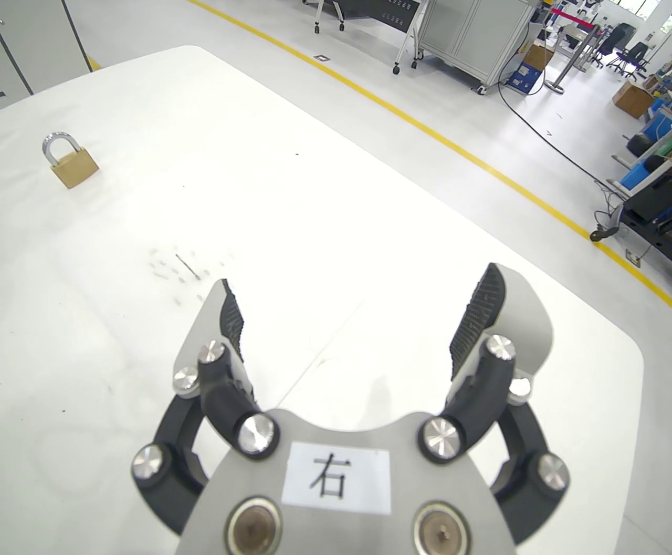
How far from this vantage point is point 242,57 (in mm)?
2022

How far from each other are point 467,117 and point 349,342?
2.59 meters

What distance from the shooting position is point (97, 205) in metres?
0.28

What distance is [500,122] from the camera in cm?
223.5

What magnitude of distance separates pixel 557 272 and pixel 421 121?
1.45 m

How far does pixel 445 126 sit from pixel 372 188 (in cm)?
208.6

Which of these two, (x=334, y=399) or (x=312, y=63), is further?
(x=312, y=63)

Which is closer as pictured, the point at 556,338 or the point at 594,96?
the point at 556,338

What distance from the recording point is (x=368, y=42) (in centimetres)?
262.5

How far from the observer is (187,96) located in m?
0.41

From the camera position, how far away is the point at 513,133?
2169mm

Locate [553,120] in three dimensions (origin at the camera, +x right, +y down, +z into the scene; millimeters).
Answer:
(2294, -1577, 2602)

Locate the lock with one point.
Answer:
(70,162)

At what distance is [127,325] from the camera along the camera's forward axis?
0.23 metres

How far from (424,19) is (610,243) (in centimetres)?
274.9

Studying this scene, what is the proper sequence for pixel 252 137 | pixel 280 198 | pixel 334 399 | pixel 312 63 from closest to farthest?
pixel 334 399 → pixel 280 198 → pixel 252 137 → pixel 312 63

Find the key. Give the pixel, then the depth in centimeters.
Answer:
[187, 267], 26.1 centimeters

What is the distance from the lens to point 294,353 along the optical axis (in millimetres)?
239

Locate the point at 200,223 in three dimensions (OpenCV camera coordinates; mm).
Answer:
(-168, -50, 292)
